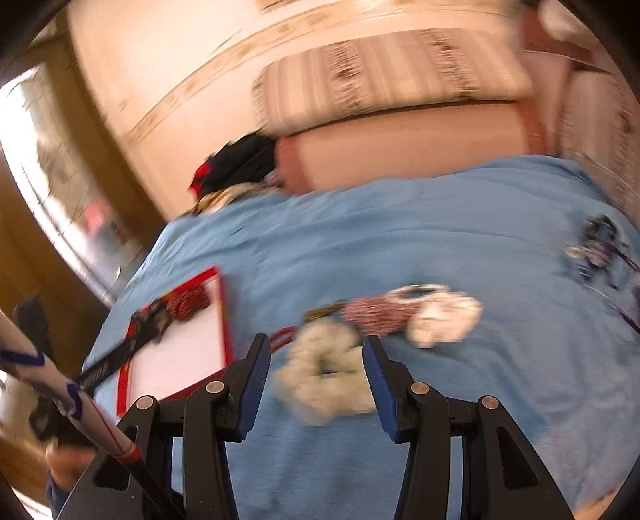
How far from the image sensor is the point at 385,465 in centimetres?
17.4

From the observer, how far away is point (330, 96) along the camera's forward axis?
1.548ft

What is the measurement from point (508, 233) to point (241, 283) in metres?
0.49

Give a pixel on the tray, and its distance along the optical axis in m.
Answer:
(225, 316), 0.380 m

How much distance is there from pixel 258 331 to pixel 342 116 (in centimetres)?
51.7

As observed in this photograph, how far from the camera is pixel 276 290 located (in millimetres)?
405

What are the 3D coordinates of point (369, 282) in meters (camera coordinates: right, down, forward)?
(0.078, 0.010, 0.347)

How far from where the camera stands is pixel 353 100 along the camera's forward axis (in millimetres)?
458

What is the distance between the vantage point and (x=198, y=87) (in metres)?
0.71

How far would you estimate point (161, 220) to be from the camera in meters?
1.16

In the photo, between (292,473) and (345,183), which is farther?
(345,183)

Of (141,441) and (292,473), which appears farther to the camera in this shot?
(292,473)

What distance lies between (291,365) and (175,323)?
1.012ft

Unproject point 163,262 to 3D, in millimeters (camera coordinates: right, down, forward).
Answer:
(-483, -44, 673)

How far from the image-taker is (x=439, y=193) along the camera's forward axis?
1.455 ft

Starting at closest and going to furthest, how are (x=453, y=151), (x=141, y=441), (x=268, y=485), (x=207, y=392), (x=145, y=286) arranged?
(x=141, y=441)
(x=207, y=392)
(x=268, y=485)
(x=453, y=151)
(x=145, y=286)

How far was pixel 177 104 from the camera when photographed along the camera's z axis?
2.527ft

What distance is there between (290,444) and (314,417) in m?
0.04
